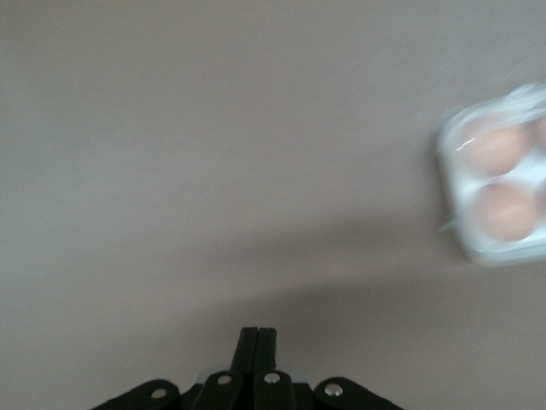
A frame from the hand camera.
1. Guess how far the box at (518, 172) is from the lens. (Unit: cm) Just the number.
22.4
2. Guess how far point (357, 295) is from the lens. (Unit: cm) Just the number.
31.1
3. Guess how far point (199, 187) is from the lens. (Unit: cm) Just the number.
34.4
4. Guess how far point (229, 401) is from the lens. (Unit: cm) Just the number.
10.6
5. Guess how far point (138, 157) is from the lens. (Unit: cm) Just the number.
36.0
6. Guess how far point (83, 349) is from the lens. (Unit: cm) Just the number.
42.2
